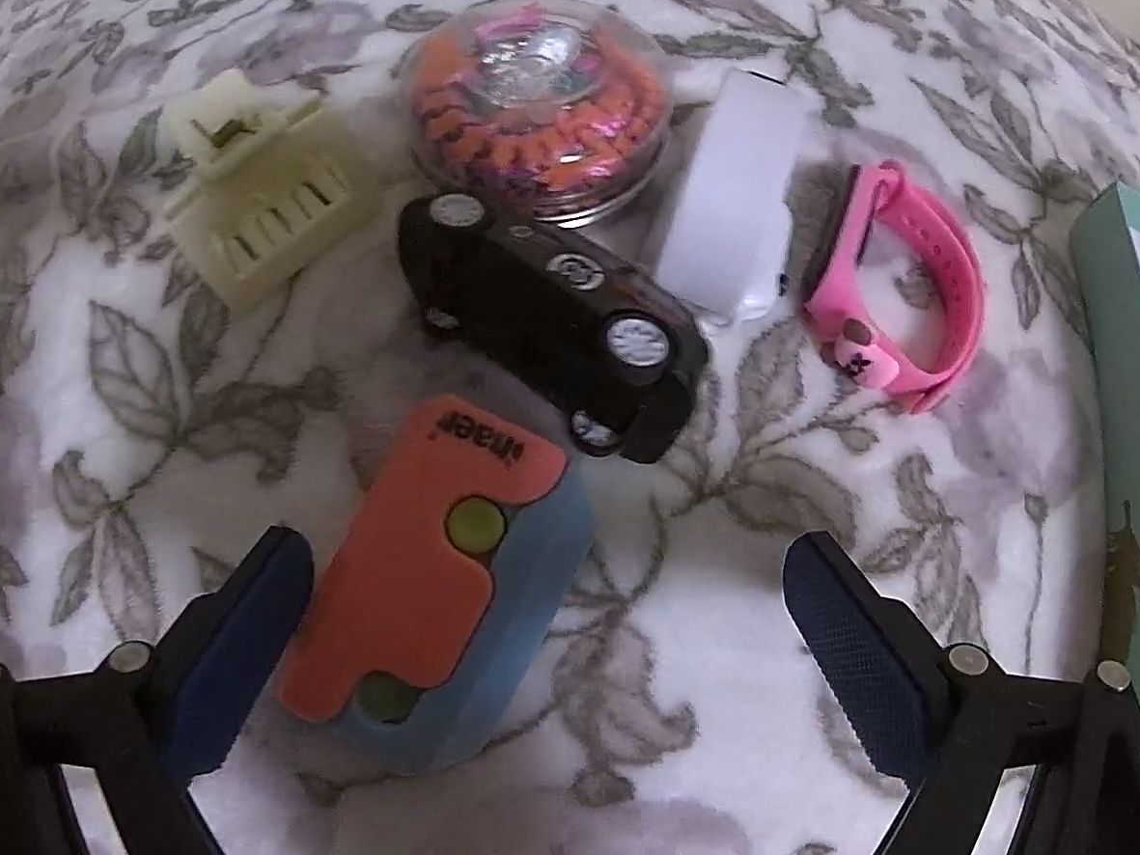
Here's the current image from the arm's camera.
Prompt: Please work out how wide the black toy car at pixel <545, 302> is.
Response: 32mm.

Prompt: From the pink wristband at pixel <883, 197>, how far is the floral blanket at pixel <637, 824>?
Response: 168mm.

